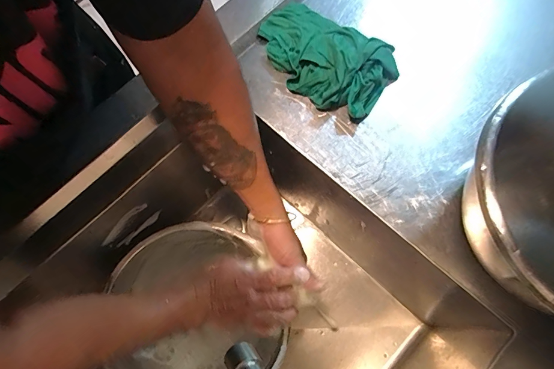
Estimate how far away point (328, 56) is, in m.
0.435
